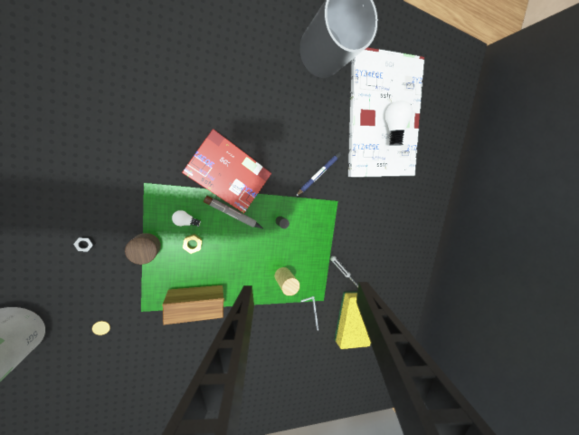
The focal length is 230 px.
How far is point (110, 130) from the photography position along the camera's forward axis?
1.083 ft

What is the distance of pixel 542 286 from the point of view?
404 mm

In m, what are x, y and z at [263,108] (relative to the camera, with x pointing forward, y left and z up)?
(0.388, 0.043, 0.180)

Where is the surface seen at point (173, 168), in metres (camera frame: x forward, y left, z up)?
(0.362, 0.180, 0.076)

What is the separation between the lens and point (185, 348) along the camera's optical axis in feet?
1.369

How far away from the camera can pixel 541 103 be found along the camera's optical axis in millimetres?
430

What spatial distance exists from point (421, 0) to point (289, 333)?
164.7 centimetres

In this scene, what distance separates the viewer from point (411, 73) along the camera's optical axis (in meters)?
0.451

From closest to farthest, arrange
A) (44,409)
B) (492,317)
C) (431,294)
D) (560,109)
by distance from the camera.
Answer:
(44,409)
(560,109)
(492,317)
(431,294)

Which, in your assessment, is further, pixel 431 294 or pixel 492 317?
pixel 431 294

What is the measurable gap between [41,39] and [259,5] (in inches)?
11.44

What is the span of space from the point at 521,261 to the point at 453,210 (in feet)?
0.544

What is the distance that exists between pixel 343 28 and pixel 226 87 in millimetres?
214

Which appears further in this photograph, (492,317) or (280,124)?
(492,317)

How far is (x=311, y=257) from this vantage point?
0.462 m

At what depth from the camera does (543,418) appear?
387mm

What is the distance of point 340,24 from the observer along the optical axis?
0.378m
